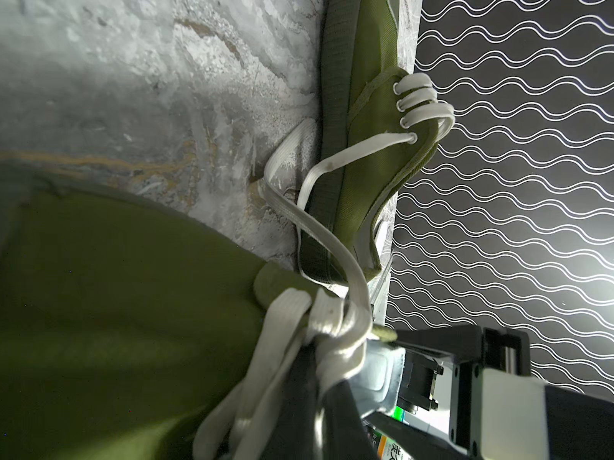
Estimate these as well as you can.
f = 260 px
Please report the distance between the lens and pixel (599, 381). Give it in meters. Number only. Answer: 0.584
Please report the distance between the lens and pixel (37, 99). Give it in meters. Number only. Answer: 0.079
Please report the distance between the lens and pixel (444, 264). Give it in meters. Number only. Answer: 0.671
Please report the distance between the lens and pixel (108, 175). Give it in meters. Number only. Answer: 0.098
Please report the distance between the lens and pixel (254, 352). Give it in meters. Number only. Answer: 0.086
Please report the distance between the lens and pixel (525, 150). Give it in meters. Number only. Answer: 0.494
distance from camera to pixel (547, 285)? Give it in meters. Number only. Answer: 0.565
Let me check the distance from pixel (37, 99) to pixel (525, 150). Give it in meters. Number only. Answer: 0.681
